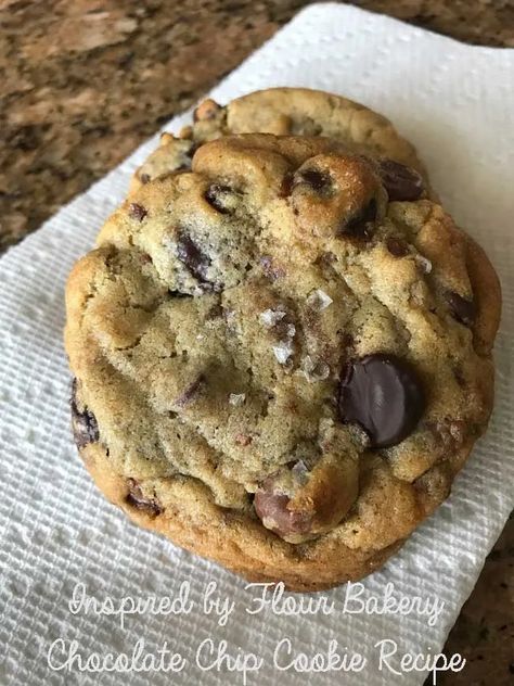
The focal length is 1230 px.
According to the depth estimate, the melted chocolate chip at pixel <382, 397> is 0.243 m from the camera.
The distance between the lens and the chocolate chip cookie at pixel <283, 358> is 0.249 m.
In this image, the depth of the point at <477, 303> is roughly 0.262 m.
